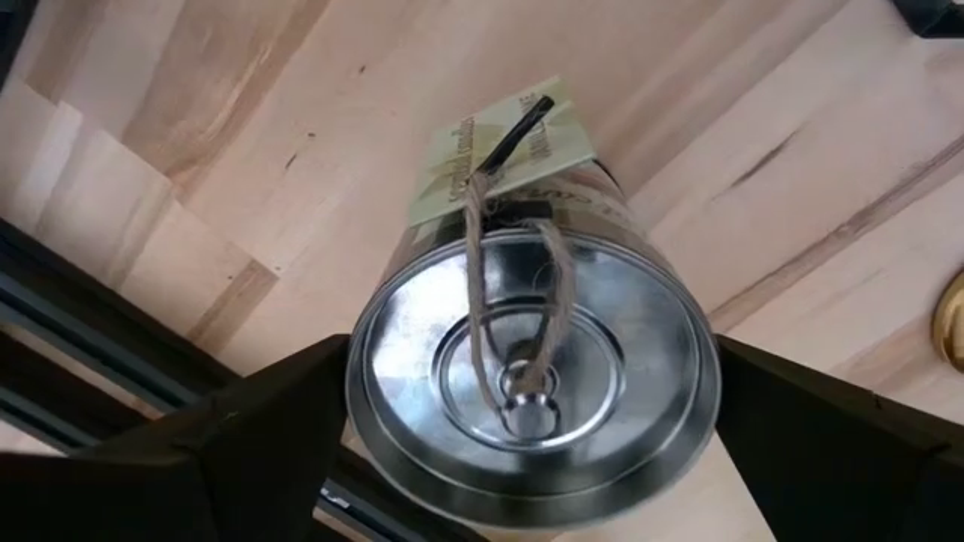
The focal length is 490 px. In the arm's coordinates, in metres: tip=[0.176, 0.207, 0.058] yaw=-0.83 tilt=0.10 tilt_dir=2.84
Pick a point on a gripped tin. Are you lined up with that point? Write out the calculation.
Gripped tin: pixel (630, 383)
Going straight down, the gripper lands at: (531, 360)
Error right in the picture: about 0.020 m
Error up in the picture: about 0.002 m
Picture right, in the arm's axes = (cos(yaw), sin(yaw)) = (cos(-0.83), sin(-0.83)) = (0.675, -0.738)
Picture up, in the arm's axes = (-sin(yaw), cos(yaw)) = (0.738, 0.675)
Move = error right * picture right + error up * picture up = 0.020 * (0.675, -0.738) + 0.002 * (0.738, 0.675) = (0.015, -0.013) m
New position = tip + move = (0.176, 0.207) + (0.015, -0.013) = (0.191, 0.194) m
Length of the move = sqrt(0.015^2 + (-0.013)^2) = 0.01985 m
Lined up (within 0.02 m)? 0.01985 < 0.02, so yes
